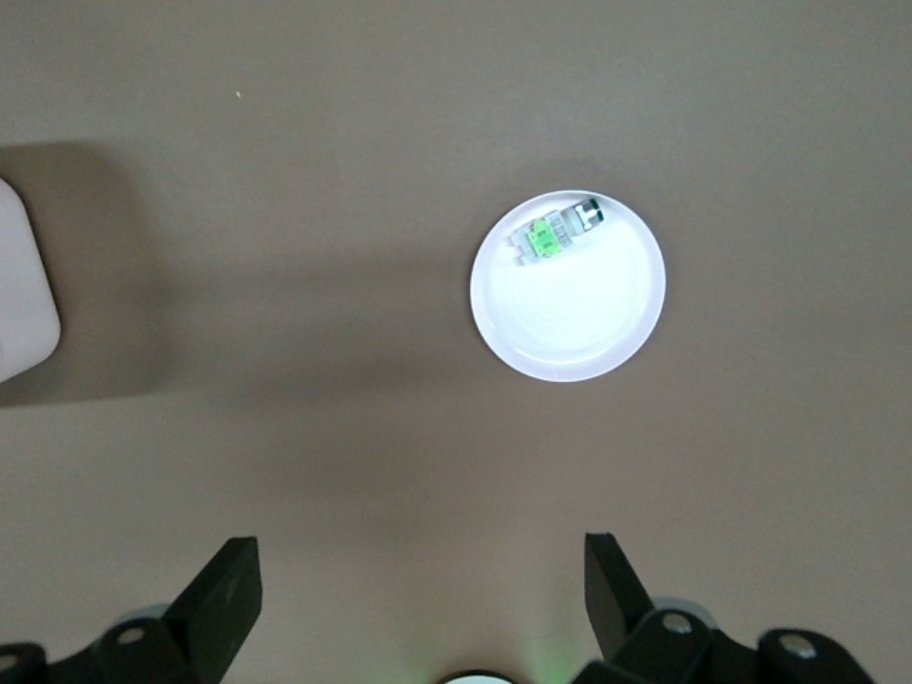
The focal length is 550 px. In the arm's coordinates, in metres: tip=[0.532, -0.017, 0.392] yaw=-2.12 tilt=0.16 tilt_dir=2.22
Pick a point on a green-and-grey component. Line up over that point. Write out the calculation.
Green-and-grey component: at (543, 238)
Spot straight below the gripper: (467, 299)
Gap right in the image ≈ 0.069 m
Gap up in the image ≈ 0.061 m
Image right, in the arm's axes = (cos(yaw), sin(yaw)) = (cos(-2.12), sin(-2.12)) = (-0.522, -0.853)
Image up, in the arm's axes = (-sin(yaw), cos(yaw)) = (0.853, -0.522)
Move = gap right × image right + gap up × image up = 0.069 × (-0.522, -0.853) + 0.061 × (0.853, -0.522) = (0.016, -0.091) m
New position = tip + move = (0.532, -0.017) + (0.016, -0.091) = (0.548, -0.108) m
Length of the move = √(0.016² + (-0.091)²) = 0.092 m
Lined up to begin with (within 0.02 m)? 0.092 ≥ 0.02, so no
